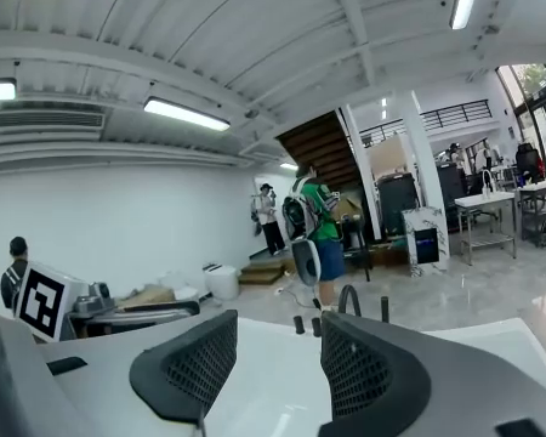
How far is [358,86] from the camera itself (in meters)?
2.334

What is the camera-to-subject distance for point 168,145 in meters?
3.048

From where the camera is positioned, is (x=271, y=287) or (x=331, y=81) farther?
(x=271, y=287)

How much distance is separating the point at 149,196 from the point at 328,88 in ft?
11.128

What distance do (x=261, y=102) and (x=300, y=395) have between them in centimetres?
327.1

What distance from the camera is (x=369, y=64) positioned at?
1.790 m

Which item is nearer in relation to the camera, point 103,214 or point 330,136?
point 103,214

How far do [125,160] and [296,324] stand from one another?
3.238m

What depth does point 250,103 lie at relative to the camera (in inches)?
88.25

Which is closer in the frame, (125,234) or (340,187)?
(125,234)

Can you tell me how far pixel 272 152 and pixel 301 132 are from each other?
1.083 meters

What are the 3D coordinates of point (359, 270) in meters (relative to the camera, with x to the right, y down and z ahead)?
(1.391, 0.820, 2.719)

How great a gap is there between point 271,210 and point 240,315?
8.230 ft

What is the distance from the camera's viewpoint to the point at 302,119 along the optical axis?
2989mm

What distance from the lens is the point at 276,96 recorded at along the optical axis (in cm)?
255.3

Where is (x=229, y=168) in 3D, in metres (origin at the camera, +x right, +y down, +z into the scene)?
(-1.051, -1.239, 4.367)

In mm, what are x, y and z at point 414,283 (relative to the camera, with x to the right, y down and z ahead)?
(1700, 767, 1812)

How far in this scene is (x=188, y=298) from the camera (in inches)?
85.93

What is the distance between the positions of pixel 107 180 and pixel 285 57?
2957mm

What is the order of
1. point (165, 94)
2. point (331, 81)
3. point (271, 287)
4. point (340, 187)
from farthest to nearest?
point (340, 187) → point (271, 287) → point (331, 81) → point (165, 94)

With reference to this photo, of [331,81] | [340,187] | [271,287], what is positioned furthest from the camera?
[340,187]

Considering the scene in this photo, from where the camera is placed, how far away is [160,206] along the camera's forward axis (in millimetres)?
2852

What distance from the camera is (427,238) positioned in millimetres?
1828
